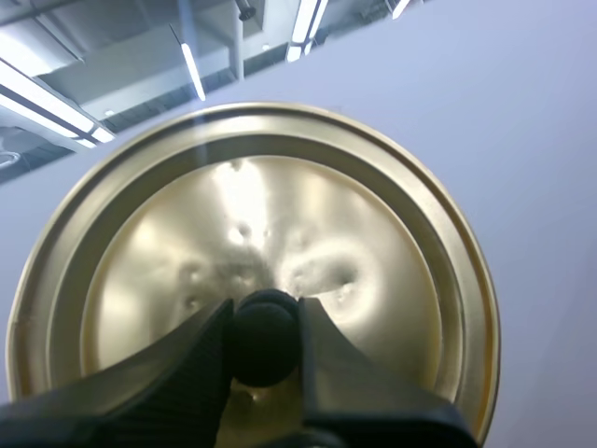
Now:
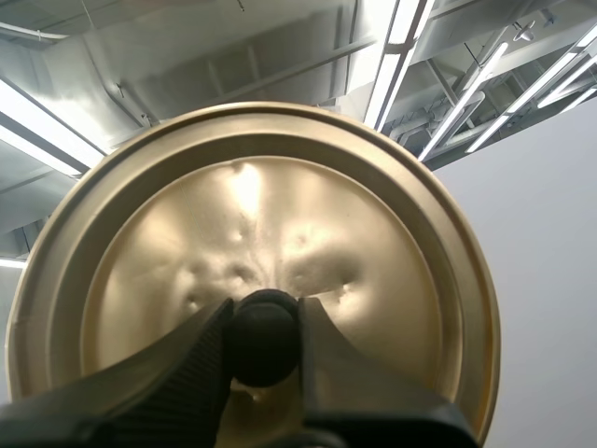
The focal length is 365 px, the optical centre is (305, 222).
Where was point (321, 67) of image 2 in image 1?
out of view
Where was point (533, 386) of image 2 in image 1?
hidden
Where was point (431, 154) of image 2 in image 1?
hidden
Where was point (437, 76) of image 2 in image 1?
out of view
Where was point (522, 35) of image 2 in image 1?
out of view
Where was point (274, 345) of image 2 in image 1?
moved
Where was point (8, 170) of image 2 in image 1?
out of view
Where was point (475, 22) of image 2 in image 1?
out of view
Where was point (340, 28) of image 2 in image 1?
out of view
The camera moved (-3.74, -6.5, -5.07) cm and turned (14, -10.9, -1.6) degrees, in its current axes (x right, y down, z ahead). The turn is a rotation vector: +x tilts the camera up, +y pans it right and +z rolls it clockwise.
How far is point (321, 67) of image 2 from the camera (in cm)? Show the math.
Same point in image 1: out of view, so can't triangulate
Estimated depth ≈ 249.2 cm
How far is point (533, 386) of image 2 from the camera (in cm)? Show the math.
Same point in image 1: hidden, so can't triangulate
Estimated depth ≈ 45.5 cm
